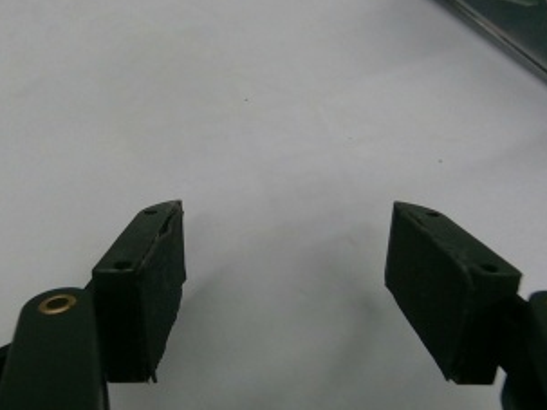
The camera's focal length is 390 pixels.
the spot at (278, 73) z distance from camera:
0.166m.
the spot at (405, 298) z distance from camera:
0.090m.
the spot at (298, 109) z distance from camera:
0.155m.
